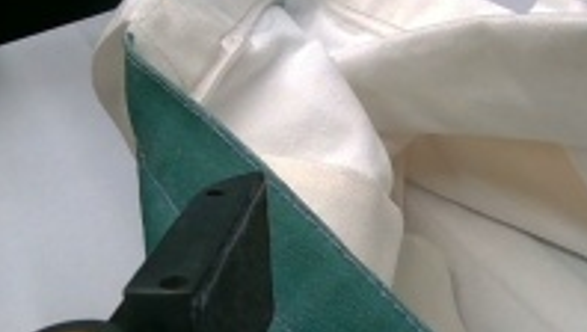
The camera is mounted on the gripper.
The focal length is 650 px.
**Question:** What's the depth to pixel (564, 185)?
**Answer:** 263 mm

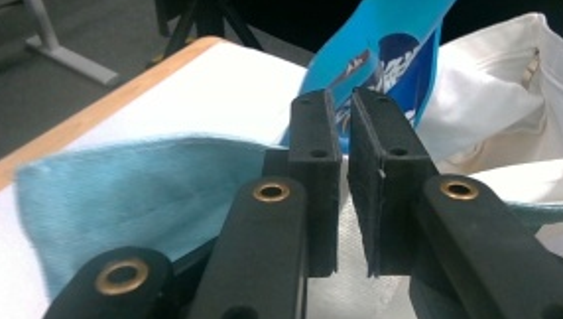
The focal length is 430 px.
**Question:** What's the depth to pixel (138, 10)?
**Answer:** 2093 mm

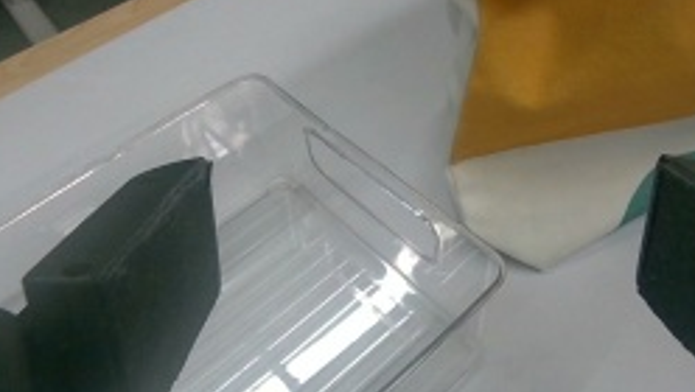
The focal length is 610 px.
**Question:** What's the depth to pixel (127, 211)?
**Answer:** 89 mm

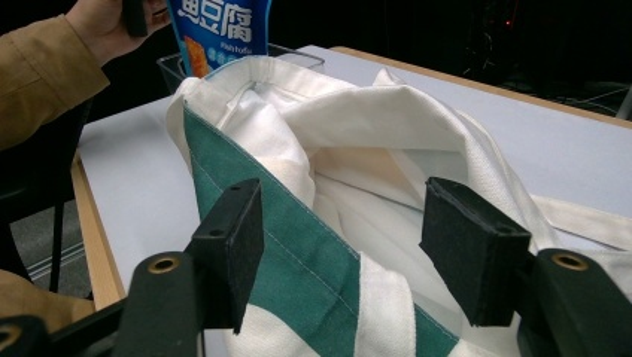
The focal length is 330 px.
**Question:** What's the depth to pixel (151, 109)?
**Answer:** 570 mm

